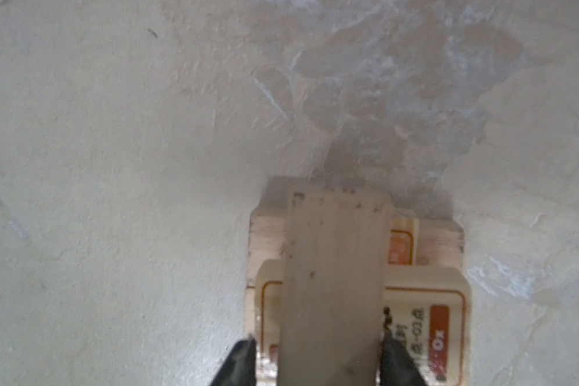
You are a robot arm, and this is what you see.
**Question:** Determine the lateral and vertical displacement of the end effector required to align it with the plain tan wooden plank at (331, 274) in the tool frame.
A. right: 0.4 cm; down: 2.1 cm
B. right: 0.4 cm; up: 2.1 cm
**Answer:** B.

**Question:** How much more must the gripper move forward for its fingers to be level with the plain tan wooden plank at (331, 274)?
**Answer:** 0.8 cm.

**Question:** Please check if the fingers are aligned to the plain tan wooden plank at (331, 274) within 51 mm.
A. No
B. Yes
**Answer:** B.

